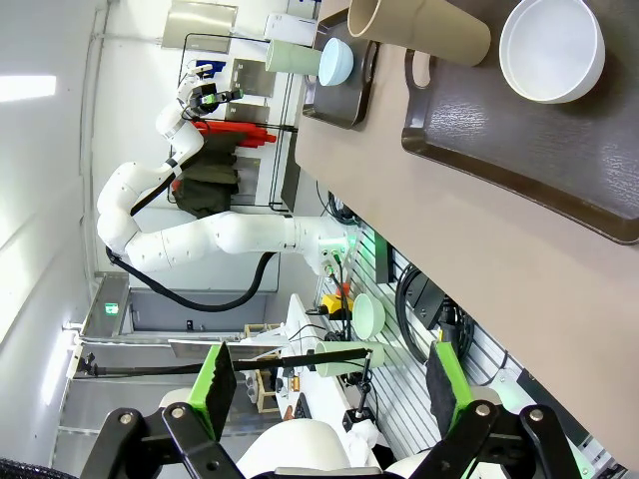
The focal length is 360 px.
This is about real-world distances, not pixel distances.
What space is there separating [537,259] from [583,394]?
5.27 inches

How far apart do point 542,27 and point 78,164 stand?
12.337 ft

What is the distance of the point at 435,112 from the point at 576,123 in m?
0.234

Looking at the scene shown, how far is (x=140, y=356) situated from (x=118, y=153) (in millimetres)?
2085

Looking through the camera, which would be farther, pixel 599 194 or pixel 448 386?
pixel 599 194

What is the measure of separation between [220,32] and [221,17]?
0.160 meters

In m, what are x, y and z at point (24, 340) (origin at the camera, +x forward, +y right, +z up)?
(2.133, -2.228, -0.696)

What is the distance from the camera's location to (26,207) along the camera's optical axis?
2.178m

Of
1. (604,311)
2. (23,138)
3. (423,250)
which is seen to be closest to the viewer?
(604,311)

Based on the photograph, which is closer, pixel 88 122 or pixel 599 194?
pixel 599 194

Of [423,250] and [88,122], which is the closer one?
[423,250]

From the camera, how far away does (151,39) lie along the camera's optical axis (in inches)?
113.53

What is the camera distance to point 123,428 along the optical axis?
10.8 cm

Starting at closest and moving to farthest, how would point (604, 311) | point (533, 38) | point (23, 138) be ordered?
1. point (604, 311)
2. point (533, 38)
3. point (23, 138)

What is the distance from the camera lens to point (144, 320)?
389.2 centimetres

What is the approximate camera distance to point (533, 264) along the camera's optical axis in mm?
303

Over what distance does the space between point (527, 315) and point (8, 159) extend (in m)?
2.895

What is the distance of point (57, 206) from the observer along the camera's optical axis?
2671 mm

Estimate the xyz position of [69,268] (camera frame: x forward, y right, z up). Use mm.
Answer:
(2956, -2323, -171)

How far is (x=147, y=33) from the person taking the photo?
9.338 feet

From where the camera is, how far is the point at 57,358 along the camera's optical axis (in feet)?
8.683

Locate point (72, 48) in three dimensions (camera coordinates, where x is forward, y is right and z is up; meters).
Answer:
(2.396, -2.155, 1.827)

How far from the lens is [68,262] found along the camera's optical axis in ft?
9.625
